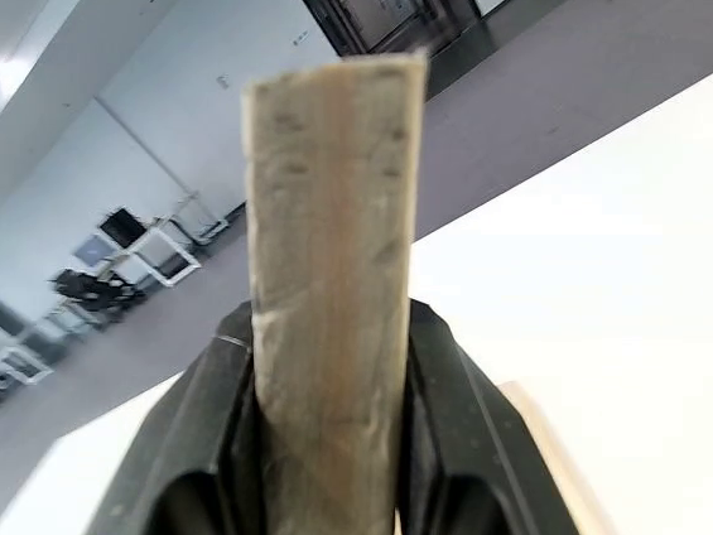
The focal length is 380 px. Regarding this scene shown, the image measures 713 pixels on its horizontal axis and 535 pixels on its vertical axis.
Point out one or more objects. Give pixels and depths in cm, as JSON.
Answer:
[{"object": "held leg", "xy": [333, 318], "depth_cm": 5.9}]

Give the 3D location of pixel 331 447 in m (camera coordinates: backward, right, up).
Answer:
(-0.061, -0.004, -0.029)

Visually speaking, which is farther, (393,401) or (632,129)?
(632,129)

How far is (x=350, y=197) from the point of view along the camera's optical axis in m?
0.059

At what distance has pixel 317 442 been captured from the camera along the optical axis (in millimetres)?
61

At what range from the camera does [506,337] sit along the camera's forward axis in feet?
0.925

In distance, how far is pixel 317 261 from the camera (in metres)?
0.059

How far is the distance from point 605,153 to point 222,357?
0.421 meters

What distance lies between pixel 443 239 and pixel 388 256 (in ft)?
1.269

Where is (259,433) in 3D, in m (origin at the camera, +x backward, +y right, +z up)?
(-0.061, -0.016, -0.027)

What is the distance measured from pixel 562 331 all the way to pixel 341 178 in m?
0.249

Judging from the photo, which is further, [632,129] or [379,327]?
[632,129]

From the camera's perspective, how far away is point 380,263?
0.195 ft

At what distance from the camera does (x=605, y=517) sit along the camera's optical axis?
172mm

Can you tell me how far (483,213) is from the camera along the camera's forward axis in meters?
0.424

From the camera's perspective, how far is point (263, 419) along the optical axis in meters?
0.061

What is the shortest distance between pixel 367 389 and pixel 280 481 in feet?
0.071
